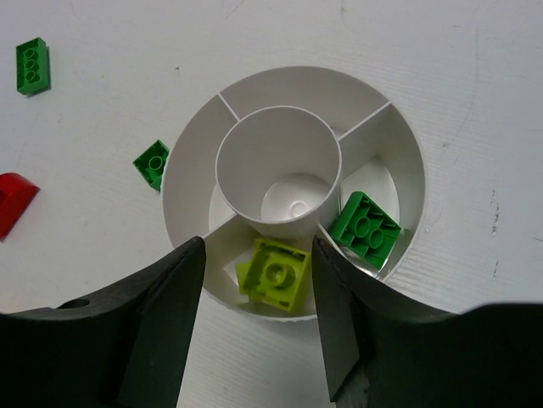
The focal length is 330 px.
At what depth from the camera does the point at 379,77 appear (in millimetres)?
293

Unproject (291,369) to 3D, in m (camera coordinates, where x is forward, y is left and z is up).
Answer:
(0.244, -0.014, -0.118)

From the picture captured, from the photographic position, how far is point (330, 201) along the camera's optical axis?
15.7 cm

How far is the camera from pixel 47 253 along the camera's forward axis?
1.028ft

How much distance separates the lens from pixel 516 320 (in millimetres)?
33

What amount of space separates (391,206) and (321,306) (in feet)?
0.464

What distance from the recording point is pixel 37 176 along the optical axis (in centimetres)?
34.1

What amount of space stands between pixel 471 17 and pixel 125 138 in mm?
341

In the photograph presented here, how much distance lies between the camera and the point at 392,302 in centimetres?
7.9

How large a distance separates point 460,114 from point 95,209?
336mm

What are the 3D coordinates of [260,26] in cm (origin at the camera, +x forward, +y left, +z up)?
(33.4, 1.1, 18.4)

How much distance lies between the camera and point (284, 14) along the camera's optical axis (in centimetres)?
33.3

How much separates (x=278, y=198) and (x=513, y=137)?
190 mm

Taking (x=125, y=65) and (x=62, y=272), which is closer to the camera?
(x=62, y=272)

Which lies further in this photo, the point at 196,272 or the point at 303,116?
the point at 303,116

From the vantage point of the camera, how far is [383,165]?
0.242 meters

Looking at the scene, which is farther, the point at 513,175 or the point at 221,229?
the point at 513,175

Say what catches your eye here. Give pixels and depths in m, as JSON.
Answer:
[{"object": "round white dish", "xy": [297, 75], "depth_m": 0.206}, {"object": "central cup", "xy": [280, 161], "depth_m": 0.222}, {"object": "dark green brick", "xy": [365, 228], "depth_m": 0.201}]
